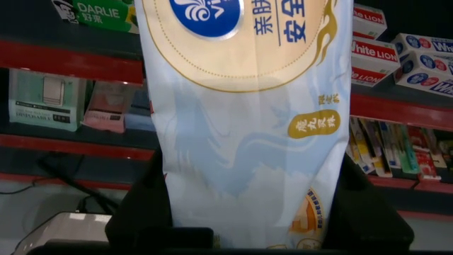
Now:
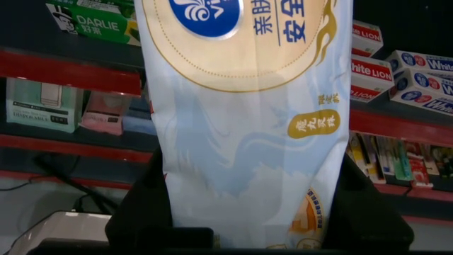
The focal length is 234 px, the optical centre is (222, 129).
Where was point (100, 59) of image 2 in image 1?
[102, 47]
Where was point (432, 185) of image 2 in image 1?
[440, 177]
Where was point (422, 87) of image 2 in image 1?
[428, 69]
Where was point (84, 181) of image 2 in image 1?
[87, 183]
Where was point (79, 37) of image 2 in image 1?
[80, 27]
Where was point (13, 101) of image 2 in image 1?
[16, 101]
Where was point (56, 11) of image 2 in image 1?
[58, 0]
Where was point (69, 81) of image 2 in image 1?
[71, 70]
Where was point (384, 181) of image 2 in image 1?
[391, 175]
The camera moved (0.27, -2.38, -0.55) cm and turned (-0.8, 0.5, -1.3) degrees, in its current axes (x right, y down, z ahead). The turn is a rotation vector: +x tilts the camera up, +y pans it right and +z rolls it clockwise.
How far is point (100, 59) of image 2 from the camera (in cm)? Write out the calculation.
Same point in image 1: (102, 47)
Lens distortion: small
Without the rotation = (102, 47) rotated by (0.8, -0.5, 1.3) degrees = (101, 40)
Disparity in y = 40 − 59 = -19 px
Pixels from centre = 40 − 129 = -89 px
Depth = (focal length × move down − pixels from centre × move ahead) ÷ disparity = (234 × (-2.38) − (-89) × (-0.55)) ÷ (-19) = (-556.92 − 48.95) ÷ (-19) = -605.87 ÷ (-19) = 31.9 cm
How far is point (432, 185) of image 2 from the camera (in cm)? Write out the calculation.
Same point in image 1: (440, 177)
Lens distortion: small
Without the rotation = (440, 177) rotated by (0.8, -0.5, 1.3) degrees = (435, 178)
Disparity in y = 178 − 185 = -7 px, too small to triangulate
Depth by eye ≈ 83.4 cm
